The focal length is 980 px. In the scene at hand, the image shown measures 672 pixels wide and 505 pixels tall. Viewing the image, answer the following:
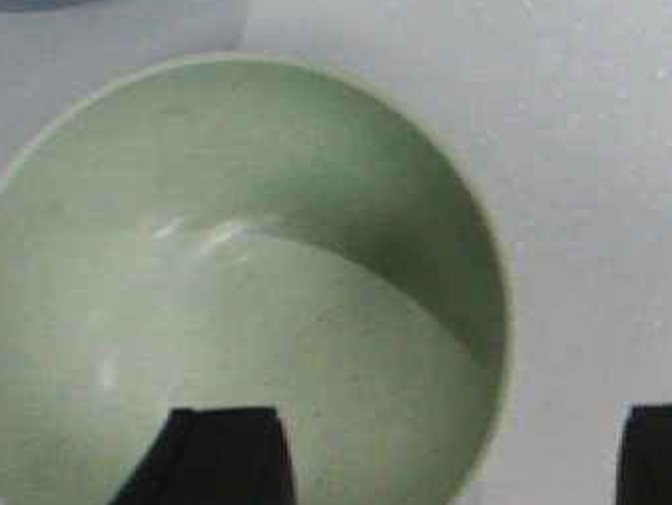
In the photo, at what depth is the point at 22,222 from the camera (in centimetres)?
24.9

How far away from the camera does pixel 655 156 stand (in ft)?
0.908

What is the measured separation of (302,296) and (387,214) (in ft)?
0.122

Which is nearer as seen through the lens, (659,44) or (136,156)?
(136,156)

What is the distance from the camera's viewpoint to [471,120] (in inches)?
11.29

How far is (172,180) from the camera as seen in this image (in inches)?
10.53

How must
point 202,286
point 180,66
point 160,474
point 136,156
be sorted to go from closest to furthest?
point 160,474 < point 180,66 < point 136,156 < point 202,286

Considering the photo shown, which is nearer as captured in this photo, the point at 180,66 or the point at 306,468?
the point at 180,66

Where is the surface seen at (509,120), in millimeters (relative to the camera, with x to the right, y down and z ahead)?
(51, -39, 285)

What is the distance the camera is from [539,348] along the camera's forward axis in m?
0.273

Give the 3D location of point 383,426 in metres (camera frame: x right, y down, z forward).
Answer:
(0.013, 0.046, 0.264)

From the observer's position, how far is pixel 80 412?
0.865ft

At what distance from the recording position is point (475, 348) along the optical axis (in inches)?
9.29

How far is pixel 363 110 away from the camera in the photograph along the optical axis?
230 millimetres

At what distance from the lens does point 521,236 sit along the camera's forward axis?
0.279 meters

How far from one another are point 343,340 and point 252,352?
26mm

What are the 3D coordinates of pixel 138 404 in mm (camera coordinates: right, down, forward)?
(-53, 41, 274)

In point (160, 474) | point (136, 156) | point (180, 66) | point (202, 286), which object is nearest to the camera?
point (160, 474)

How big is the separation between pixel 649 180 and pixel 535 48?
0.170 ft

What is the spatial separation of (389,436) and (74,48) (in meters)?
0.155

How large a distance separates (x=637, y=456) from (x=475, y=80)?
20.3 centimetres
